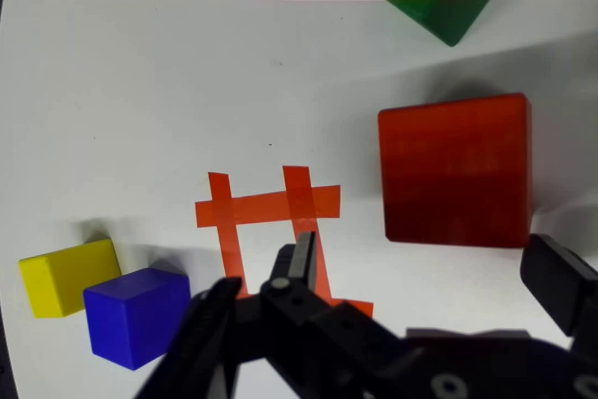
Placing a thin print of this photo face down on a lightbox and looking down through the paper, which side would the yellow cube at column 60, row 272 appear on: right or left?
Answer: right
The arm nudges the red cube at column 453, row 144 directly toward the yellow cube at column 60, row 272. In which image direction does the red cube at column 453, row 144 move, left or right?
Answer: left
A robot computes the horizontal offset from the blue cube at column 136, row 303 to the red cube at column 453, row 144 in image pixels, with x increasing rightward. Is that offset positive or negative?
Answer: positive
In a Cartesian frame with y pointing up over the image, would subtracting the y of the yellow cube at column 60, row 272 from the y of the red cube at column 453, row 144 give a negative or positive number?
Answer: positive
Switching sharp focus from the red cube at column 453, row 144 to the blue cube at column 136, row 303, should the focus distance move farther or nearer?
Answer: farther
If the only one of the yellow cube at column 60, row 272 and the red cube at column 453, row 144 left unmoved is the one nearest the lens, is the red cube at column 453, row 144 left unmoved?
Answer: yes
